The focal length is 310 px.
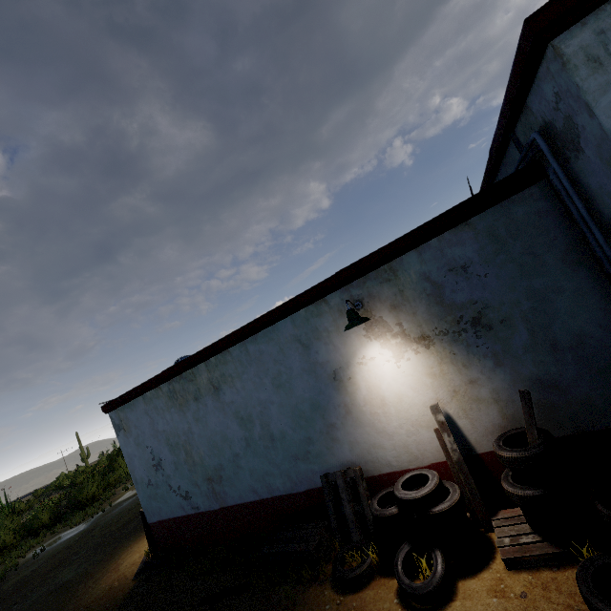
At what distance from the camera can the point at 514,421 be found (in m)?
4.32

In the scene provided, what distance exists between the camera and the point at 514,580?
3.43 meters

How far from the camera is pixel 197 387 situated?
7.04 metres

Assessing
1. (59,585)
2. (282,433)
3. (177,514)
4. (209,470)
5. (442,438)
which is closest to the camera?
(442,438)

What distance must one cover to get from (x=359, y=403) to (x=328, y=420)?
2.35 feet

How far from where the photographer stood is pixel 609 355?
380cm

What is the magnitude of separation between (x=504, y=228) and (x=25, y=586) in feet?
64.3

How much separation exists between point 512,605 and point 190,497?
673cm

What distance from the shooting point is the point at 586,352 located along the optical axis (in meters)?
3.90

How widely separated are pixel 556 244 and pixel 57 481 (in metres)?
82.8

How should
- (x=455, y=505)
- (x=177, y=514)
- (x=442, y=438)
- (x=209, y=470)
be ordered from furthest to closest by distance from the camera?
(x=177, y=514) > (x=209, y=470) > (x=442, y=438) > (x=455, y=505)

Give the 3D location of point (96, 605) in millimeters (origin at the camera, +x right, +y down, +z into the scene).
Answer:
(-4892, 7041, 7164)

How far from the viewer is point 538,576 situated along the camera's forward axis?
337 cm

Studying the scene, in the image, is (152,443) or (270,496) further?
(152,443)

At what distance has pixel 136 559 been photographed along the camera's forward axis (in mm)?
8586

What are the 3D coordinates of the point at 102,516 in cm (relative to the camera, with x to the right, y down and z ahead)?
(-1203, 1248, 1811)

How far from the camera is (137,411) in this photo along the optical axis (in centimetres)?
809

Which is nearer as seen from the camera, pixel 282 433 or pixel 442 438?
pixel 442 438

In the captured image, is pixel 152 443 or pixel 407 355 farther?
pixel 152 443

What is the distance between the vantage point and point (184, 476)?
749cm

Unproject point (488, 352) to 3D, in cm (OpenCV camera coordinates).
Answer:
(262, 68, 438)

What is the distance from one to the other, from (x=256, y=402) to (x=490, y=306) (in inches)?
181

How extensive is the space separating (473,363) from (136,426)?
8.22 m
